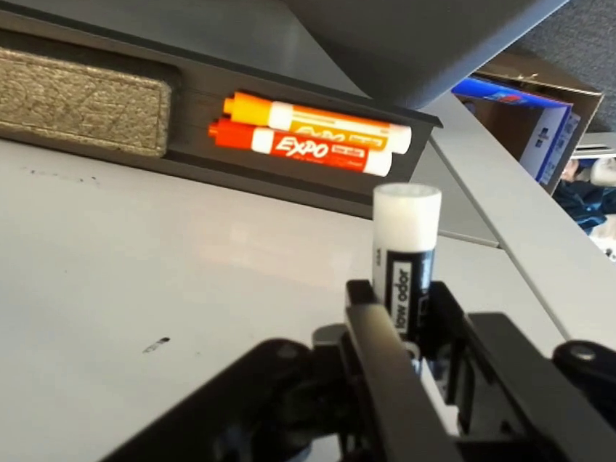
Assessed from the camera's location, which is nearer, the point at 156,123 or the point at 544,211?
the point at 156,123

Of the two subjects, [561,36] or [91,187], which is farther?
[561,36]

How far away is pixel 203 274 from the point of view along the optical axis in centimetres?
27.3

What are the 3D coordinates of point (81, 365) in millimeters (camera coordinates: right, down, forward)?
(-88, 52, 205)

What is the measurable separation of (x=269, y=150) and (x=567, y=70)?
120.0 cm

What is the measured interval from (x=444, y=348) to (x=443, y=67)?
38.0cm

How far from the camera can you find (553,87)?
3.491 ft

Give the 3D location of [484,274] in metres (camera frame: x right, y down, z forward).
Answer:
(0.118, 0.030, 0.360)

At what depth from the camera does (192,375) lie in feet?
0.706

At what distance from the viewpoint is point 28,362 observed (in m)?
0.199

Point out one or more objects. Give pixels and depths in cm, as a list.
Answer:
- grey eraser [57, 94]: 30.7 cm
- box [532, 117]: 113.0 cm
- white marker [406, 225]: 14.3 cm

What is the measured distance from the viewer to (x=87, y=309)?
0.231 metres

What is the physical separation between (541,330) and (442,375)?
0.648 feet

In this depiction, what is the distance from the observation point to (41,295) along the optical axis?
0.231 metres

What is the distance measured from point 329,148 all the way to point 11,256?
194 millimetres

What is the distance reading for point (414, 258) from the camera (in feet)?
0.479

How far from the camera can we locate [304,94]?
0.331 meters

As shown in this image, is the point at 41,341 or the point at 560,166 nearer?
the point at 41,341
